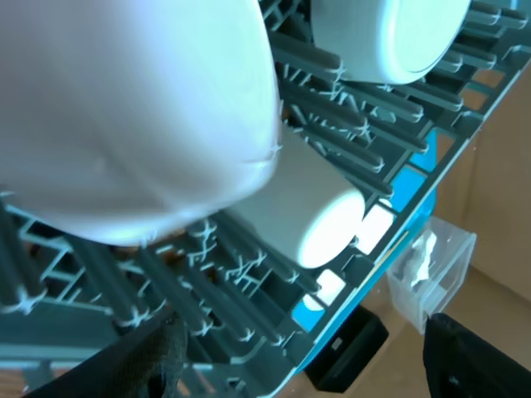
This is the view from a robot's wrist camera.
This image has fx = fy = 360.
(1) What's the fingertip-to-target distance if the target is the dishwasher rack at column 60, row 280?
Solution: 197 mm
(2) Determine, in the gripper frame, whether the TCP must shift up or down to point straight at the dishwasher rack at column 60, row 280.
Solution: down
